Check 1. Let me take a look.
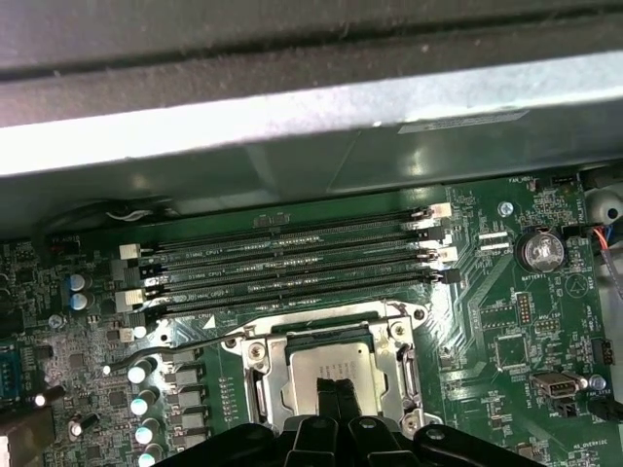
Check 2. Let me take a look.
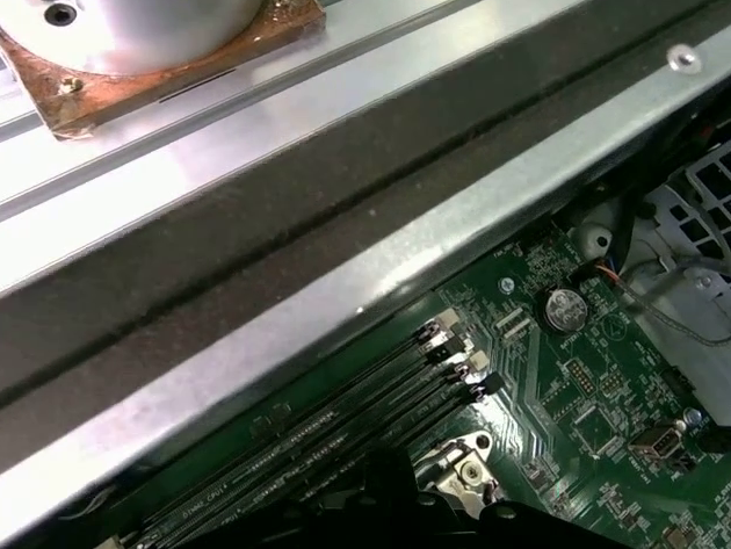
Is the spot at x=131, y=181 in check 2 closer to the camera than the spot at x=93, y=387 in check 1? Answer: No.
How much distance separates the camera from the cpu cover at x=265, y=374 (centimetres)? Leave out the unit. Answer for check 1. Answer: 18.5
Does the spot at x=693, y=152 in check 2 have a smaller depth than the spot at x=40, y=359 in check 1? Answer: No.
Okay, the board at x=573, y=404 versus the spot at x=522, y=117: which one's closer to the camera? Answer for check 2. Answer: spot at x=522, y=117
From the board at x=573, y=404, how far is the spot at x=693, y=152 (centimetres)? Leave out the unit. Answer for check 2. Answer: 13.3
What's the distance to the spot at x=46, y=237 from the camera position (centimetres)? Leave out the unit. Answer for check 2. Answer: 21.2
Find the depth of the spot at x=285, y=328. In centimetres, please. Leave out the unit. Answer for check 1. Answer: 18.9
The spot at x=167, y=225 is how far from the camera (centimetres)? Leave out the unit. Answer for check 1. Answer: 18.8
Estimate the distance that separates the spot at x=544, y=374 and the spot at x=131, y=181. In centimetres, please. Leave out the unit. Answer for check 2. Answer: 21.6
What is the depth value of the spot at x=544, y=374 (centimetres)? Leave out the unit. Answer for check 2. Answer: 20.1
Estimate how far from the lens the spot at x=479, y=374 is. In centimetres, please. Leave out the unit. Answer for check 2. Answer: 19.2
